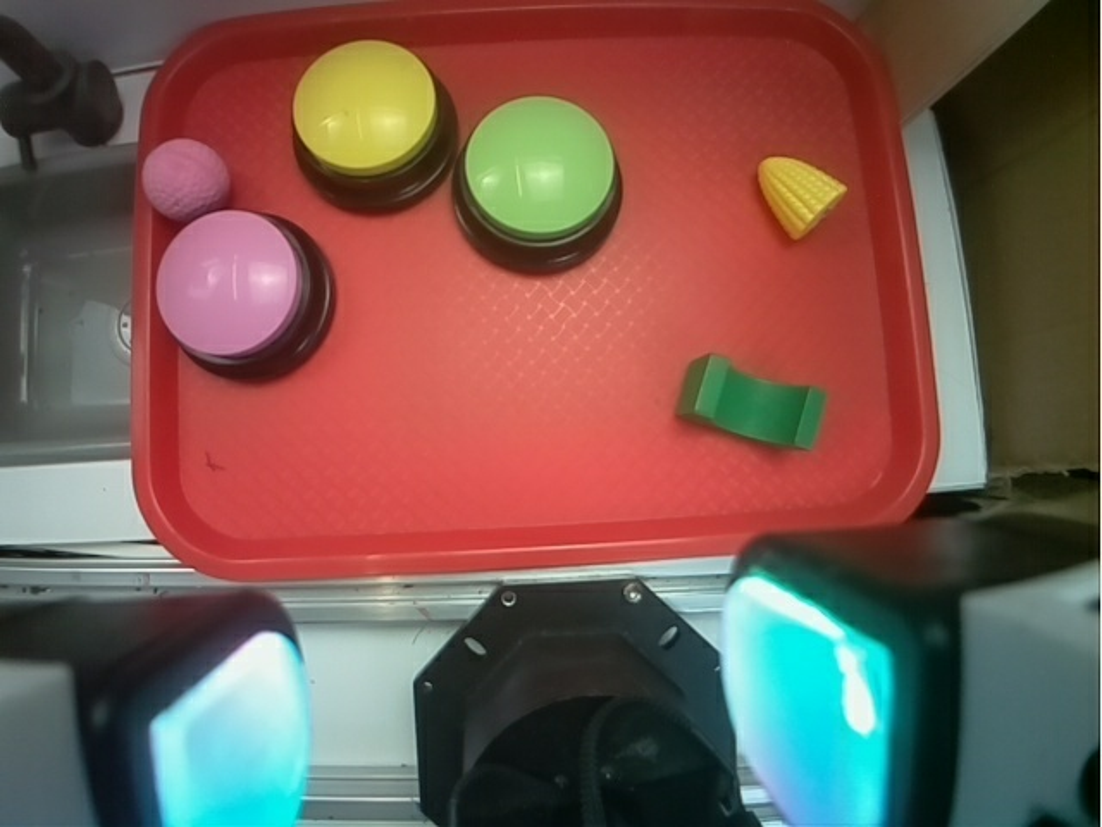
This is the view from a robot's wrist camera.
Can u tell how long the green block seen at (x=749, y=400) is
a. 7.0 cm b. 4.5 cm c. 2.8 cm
a
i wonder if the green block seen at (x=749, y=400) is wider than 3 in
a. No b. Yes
a
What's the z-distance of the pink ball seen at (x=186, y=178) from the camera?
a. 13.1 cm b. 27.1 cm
b
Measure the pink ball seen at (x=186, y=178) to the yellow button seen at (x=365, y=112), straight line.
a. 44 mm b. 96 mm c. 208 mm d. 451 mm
b
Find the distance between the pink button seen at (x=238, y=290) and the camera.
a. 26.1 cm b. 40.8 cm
a
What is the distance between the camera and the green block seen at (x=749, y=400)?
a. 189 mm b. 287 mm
b
